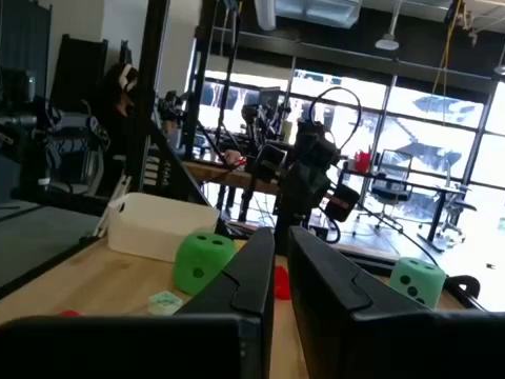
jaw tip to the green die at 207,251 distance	16.4 inches
